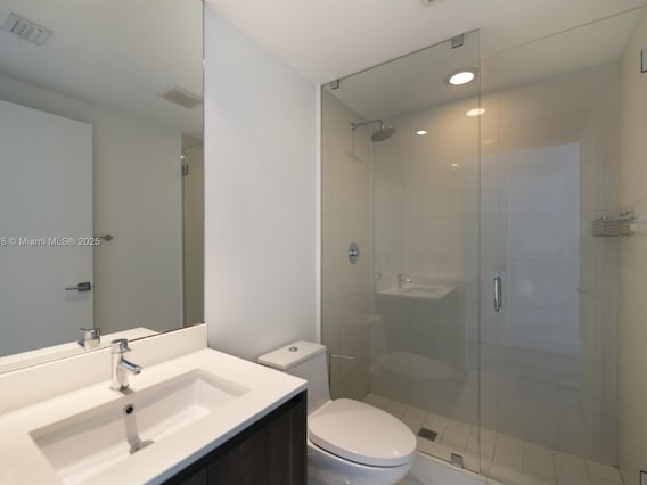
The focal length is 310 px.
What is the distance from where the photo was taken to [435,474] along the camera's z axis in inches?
65.7

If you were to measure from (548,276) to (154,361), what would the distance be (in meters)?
2.24

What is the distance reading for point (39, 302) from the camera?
0.94 meters

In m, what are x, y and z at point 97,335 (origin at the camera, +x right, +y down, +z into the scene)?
(-0.77, 0.32, 1.04)

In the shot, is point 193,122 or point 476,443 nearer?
point 193,122

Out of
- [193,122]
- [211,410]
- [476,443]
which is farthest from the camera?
[476,443]

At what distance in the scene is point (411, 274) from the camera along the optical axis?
2.23 m

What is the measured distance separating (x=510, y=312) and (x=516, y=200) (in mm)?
739

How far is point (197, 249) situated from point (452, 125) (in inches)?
69.2

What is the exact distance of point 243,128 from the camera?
4.97ft

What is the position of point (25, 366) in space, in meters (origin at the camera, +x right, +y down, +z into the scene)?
(-0.87, 0.36, 0.88)

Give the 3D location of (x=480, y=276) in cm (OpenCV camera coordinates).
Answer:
(107, 23, 213)

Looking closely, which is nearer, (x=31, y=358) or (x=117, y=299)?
(x=31, y=358)

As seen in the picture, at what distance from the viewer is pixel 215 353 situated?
1.27m

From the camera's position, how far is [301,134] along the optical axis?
6.28 feet

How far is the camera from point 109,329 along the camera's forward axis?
3.54 feet

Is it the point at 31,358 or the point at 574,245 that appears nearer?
the point at 31,358

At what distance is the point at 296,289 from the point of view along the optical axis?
6.19 ft

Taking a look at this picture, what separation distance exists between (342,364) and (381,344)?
335 mm

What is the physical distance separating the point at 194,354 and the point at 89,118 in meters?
0.95

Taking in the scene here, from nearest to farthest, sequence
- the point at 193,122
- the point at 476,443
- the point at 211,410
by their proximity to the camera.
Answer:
the point at 211,410, the point at 193,122, the point at 476,443

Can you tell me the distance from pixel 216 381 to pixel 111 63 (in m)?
1.20

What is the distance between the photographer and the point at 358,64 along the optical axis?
72.4 inches
